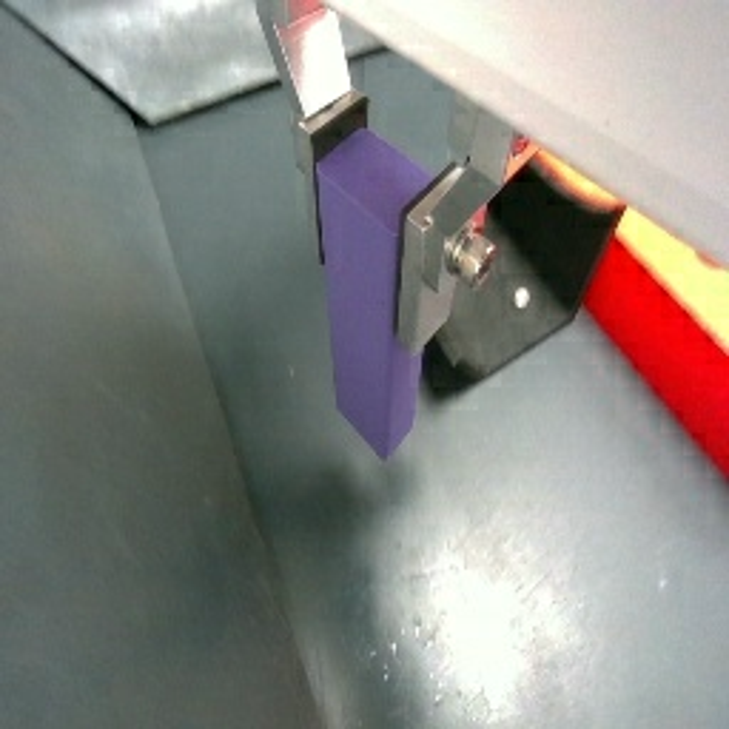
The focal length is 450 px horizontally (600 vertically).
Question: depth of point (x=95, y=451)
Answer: approx. 19 centimetres

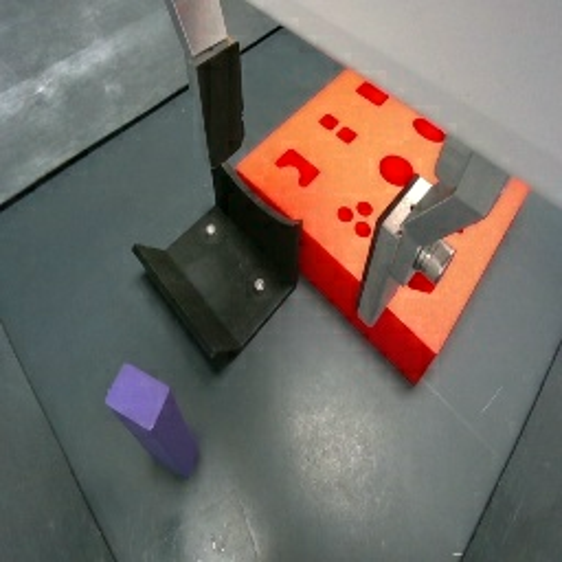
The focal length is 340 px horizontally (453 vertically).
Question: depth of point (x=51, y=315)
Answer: approx. 33 centimetres

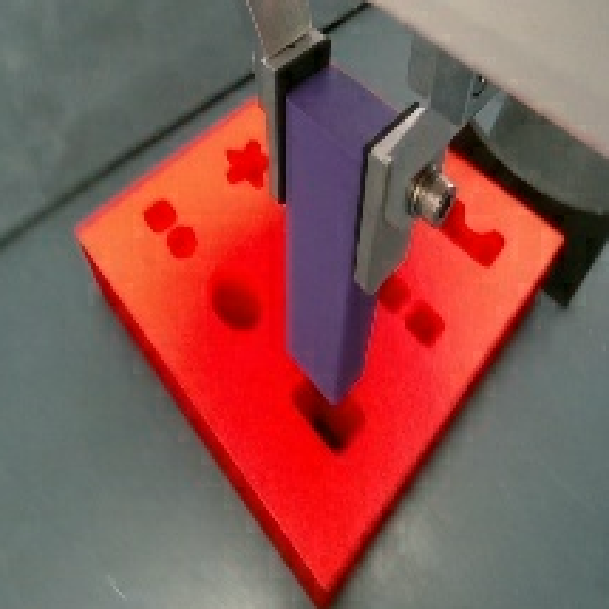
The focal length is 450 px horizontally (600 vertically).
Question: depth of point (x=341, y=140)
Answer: approx. 12 centimetres

